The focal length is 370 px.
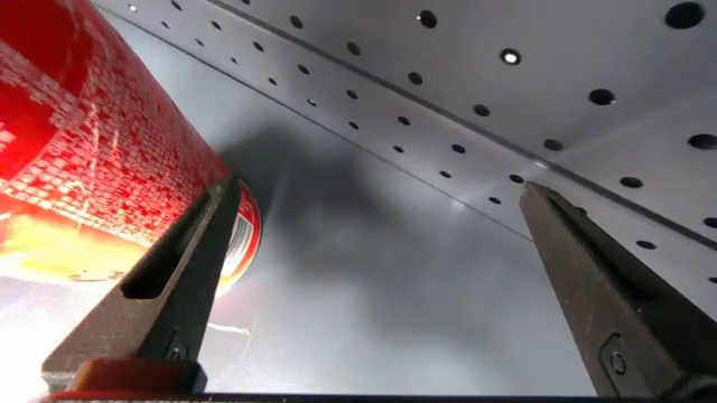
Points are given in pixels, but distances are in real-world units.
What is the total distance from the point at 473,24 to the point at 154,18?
205mm

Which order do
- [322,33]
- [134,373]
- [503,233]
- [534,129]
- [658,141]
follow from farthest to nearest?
[503,233] → [322,33] → [534,129] → [658,141] → [134,373]

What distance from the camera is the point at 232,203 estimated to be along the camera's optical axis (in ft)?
0.370

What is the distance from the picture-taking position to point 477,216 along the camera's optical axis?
18.1 cm

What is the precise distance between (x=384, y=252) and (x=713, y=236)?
11.9 cm

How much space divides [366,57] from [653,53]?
3.60 inches

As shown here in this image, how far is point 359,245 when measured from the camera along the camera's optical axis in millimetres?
181

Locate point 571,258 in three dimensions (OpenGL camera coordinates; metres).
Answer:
(0.055, -0.014, -0.093)

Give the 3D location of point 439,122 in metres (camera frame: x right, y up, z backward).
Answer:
(0.034, 0.032, -0.148)

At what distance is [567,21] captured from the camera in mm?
88

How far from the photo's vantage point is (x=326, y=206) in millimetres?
190

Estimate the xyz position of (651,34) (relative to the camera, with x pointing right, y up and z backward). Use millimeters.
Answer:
(65, 37, -80)

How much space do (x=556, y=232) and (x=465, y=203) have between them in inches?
3.40

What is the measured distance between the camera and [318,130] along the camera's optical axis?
20.6cm

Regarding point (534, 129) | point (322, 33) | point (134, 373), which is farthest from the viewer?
point (322, 33)

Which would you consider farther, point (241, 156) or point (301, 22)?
point (241, 156)

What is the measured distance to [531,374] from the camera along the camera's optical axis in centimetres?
15.8

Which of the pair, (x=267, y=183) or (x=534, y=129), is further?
(x=267, y=183)

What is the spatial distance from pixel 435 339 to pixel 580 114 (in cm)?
10.9

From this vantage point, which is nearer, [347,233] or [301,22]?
[301,22]

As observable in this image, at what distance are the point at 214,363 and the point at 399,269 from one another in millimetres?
99

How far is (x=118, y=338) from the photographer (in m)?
0.066

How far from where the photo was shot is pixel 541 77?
0.104m
